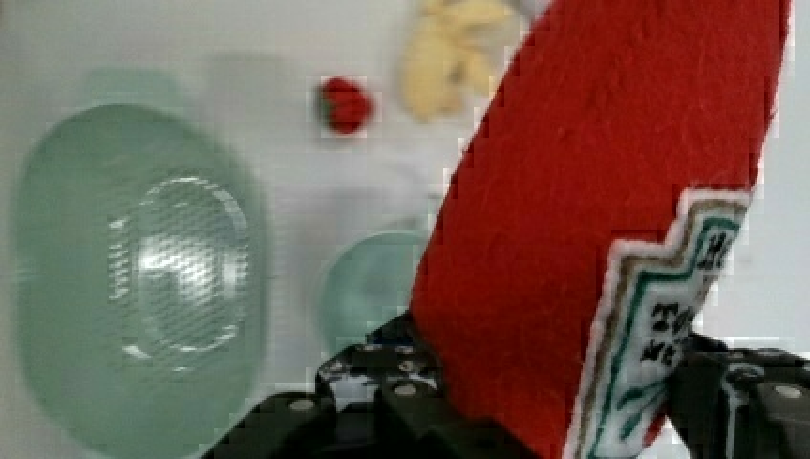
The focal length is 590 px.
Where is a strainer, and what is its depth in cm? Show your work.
Position in the image: (134, 278)
Opposite edges: (20, 281), (266, 281)
Apparent size = 266 − 20 = 246 px
Real size ≈ 18.6 cm
Depth = focal length × real size ÷ apparent size = 590 × 18.6 ÷ 246 = 44.6 cm
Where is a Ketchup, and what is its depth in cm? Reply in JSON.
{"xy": [612, 192], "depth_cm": 11.7}
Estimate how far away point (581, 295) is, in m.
0.123
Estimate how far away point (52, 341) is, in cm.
45.0
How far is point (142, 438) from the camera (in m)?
0.445
